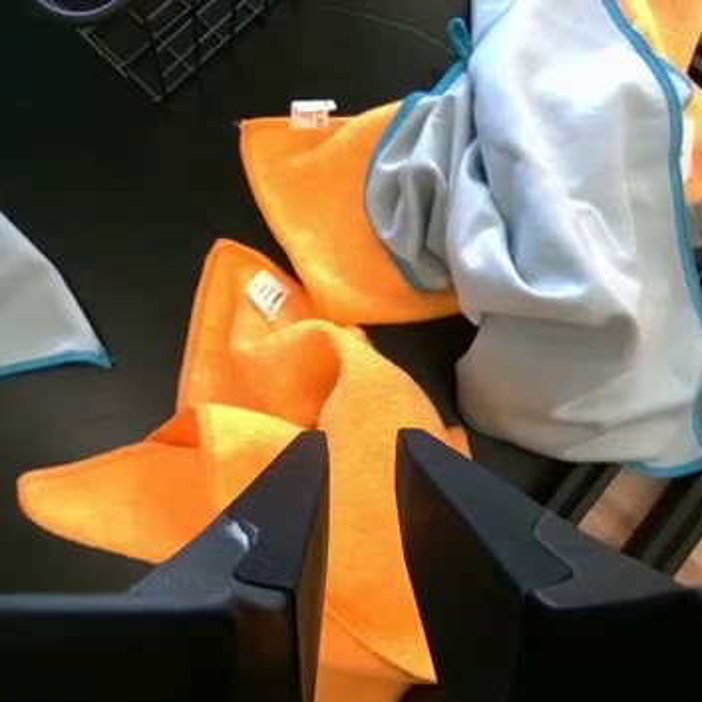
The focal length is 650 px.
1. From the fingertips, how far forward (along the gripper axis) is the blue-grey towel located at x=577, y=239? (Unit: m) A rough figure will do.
0.17
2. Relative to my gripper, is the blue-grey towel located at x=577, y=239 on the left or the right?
right
